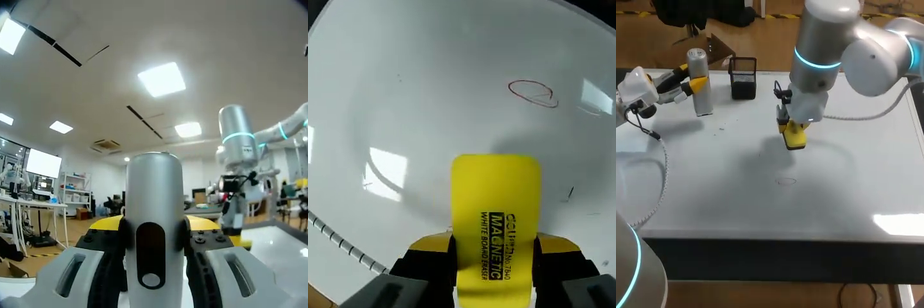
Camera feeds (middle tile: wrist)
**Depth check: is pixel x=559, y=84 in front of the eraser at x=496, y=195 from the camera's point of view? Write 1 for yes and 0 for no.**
0

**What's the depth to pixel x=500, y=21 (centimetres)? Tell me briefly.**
From the lens, pixel x=500, y=21 is about 15.8 centimetres away.

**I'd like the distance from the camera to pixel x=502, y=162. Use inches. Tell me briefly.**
The distance from the camera to pixel x=502, y=162 is 3.5 inches.

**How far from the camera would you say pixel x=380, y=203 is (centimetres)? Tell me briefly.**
The range from the camera to pixel x=380, y=203 is 17.6 centimetres.

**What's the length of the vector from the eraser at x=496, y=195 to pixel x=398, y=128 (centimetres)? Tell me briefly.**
The distance separating the eraser at x=496, y=195 and pixel x=398, y=128 is roughly 12.4 centimetres.

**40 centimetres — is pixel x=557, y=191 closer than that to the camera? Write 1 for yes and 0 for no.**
1

